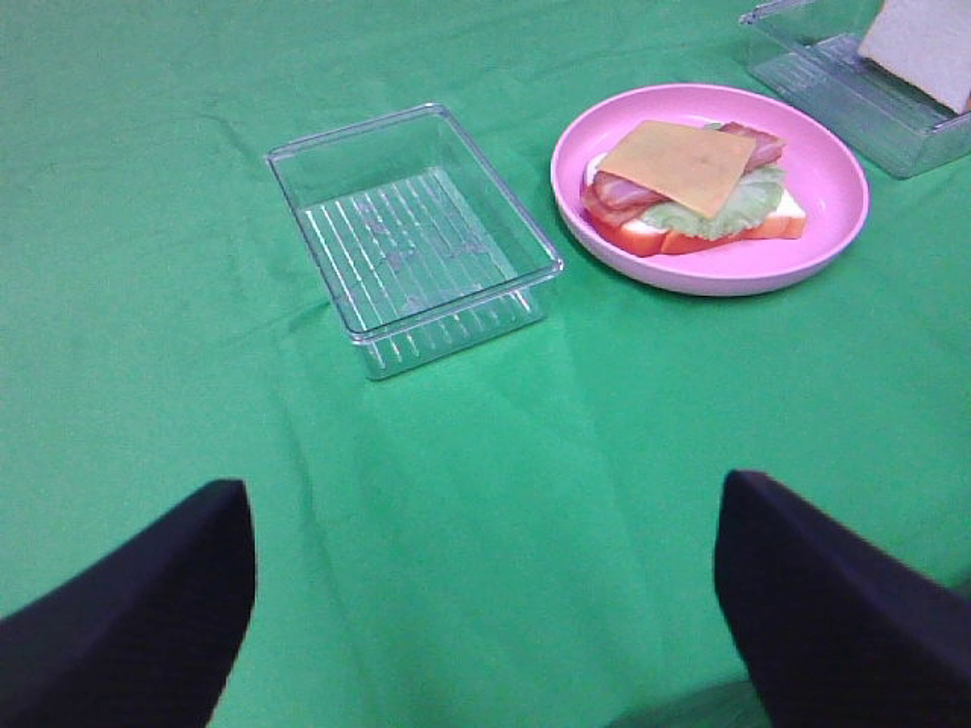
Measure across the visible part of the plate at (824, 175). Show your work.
Actual size ≈ 20.8 cm
Opposite edges: (554, 189), (867, 189)
Apparent size = 867 - 554 = 313 px
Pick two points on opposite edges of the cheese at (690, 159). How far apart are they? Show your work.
Actual size ≈ 8.3 cm
Opposite edges: (630, 132), (737, 181)
Apparent size = √((737 - 630)² + (181 - 132)²) = 118 px
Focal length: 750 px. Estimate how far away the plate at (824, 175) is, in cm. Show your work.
Depth = focal length · actual size / apparent size = 750 · 20.8 / 313 = 49.8 cm
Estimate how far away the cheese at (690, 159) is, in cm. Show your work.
Depth = focal length · actual size / apparent size = 750 · 8.3 / 118 = 52.8 cm
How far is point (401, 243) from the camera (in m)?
0.520
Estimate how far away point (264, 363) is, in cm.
45.5
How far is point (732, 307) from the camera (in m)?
0.475
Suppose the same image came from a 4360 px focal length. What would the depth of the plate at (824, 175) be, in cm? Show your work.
Depth = focal length · actual size / apparent size = 4360 · 20.8 / 313 = 289.7 cm
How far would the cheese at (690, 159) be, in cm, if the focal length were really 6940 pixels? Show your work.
Depth = focal length · actual size / apparent size = 6940 · 8.3 / 118 = 488.2 cm
